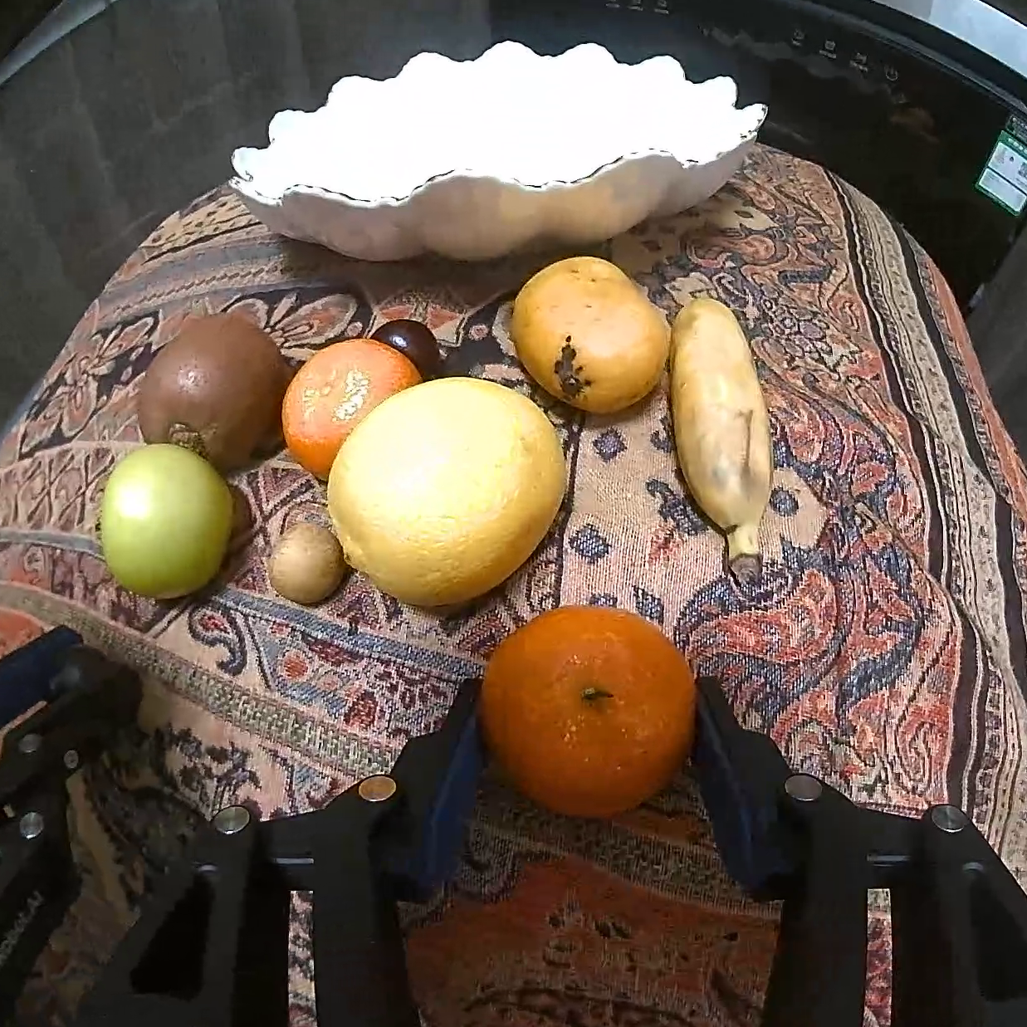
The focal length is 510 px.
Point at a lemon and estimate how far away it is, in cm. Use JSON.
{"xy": [448, 484], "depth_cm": 10.1}
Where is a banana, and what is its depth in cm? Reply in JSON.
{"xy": [721, 417], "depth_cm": 14.1}
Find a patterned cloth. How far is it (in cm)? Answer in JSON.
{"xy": [919, 645], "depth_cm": 13.1}
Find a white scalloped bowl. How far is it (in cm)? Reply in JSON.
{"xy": [504, 150], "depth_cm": 25.2}
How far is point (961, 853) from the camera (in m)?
0.053
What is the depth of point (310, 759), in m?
0.115
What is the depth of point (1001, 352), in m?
0.334
